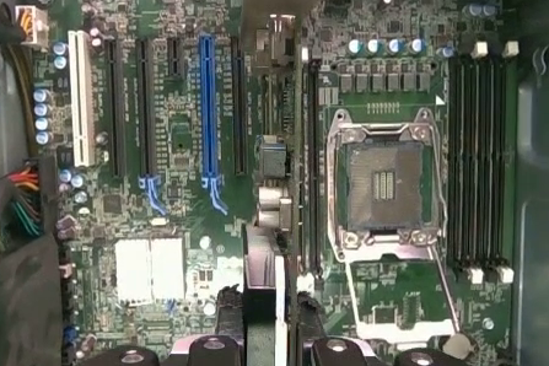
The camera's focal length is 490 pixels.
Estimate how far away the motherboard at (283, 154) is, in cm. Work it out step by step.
Real size ≈ 30.5 cm
Endpoints: (57, 154), (513, 154)
Apparent size = 513 - 57 = 456 px
Depth = focal length × real size / apparent size = 490 × 30.5 / 456 = 32.8 cm
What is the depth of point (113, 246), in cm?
32.6
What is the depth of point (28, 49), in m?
0.310
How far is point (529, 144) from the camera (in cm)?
31.4
